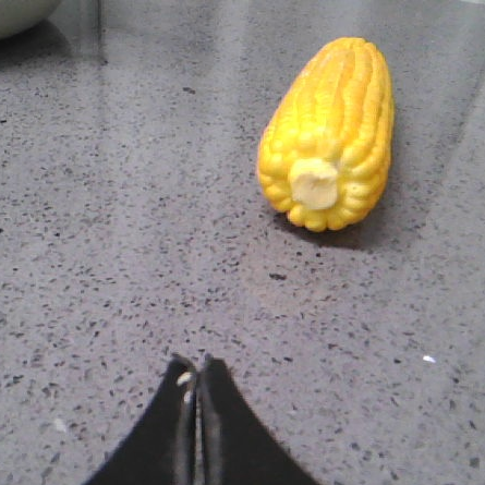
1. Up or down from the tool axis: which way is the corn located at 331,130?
up
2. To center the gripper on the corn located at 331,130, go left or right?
right
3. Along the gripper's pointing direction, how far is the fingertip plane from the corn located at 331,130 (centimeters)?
about 9.6 cm
